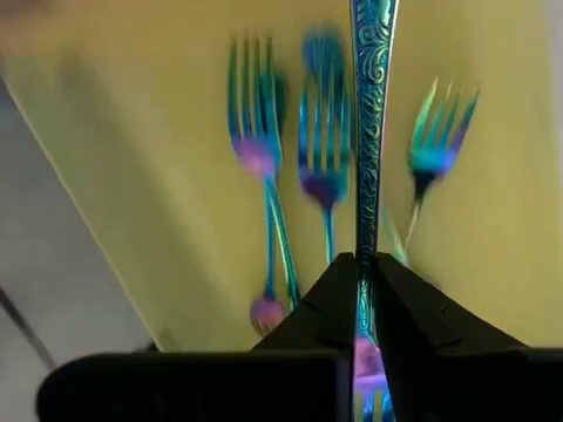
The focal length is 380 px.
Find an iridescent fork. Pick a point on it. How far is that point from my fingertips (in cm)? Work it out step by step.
Where the fingertips would meet: pixel (374, 275), depth ≈ 10.9 cm
Iridescent fork: pixel (435, 150), depth ≈ 18.8 cm
Forward = object depth − fingertip depth = 18.8 − 10.9 = 7.9 cm
Right of the fingertips ≈ 3.8 cm
Down from the fingertips ≈ -4.8 cm
Total distance = √(forward² + right² + down²) = √(7.9² + 3.8² + (-4.8)²) = 10.0 cm
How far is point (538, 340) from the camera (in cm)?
21.9
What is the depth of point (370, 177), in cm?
10.0
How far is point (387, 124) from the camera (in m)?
0.189
